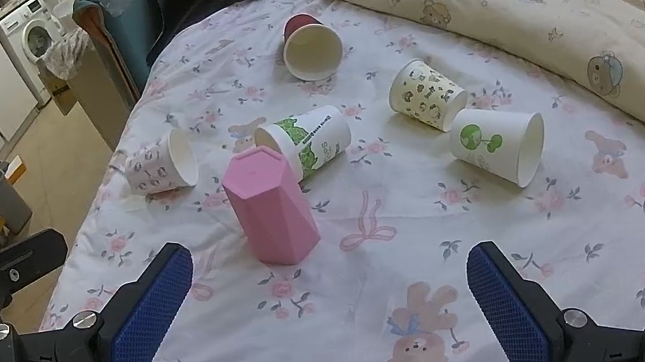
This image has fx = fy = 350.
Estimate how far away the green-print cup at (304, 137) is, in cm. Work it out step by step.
Physical size ≈ 5.8 cm
Edges: (289, 116), (324, 164)
Apparent size = √((324 - 289)² + (164 - 116)²) = 59 px
Distance = focal length × physical size / apparent size = 350 × 5.8 / 59 = 34.4 cm
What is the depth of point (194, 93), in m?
0.530
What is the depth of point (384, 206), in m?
0.324
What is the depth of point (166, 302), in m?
0.090
